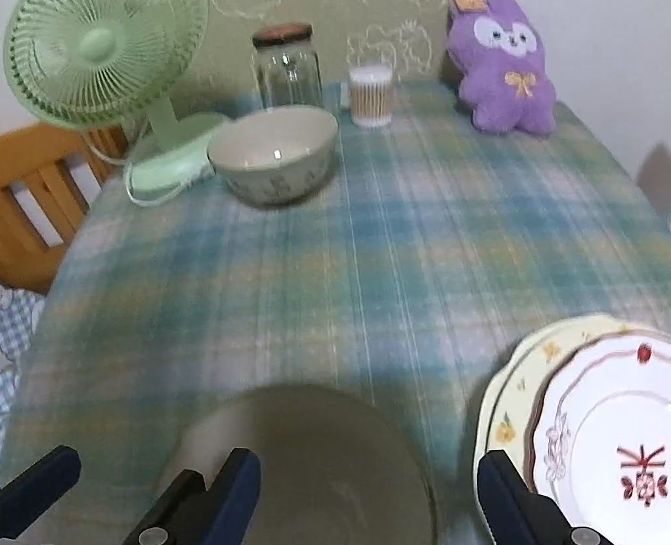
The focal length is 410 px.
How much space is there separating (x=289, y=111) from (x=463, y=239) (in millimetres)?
228

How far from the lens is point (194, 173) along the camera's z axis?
1.500ft

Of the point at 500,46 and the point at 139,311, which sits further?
the point at 500,46

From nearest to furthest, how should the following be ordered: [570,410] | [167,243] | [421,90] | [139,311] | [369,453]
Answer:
1. [369,453]
2. [570,410]
3. [139,311]
4. [167,243]
5. [421,90]

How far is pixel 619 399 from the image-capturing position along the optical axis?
20.5cm

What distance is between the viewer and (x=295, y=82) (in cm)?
44.2

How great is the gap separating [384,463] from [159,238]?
1.131ft

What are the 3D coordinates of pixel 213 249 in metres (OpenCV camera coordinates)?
(-0.116, -0.024, 0.375)

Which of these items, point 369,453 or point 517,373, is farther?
point 517,373

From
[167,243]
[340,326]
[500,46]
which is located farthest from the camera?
[500,46]

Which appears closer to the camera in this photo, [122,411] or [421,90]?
[122,411]

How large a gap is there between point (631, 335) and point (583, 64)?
562 millimetres

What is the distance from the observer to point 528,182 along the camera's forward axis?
0.41 m

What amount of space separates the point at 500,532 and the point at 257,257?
0.31m

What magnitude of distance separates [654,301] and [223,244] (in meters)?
0.41

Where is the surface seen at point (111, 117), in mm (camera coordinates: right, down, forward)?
(-241, -179, 369)

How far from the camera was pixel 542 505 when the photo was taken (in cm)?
7.3

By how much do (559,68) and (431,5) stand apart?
0.24 meters

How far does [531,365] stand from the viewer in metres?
0.22

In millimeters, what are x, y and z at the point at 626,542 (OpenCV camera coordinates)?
(165, 145, 146)

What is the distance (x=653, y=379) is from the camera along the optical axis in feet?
0.66

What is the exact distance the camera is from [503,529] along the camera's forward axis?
0.08 m

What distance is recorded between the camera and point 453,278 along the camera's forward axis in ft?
1.06
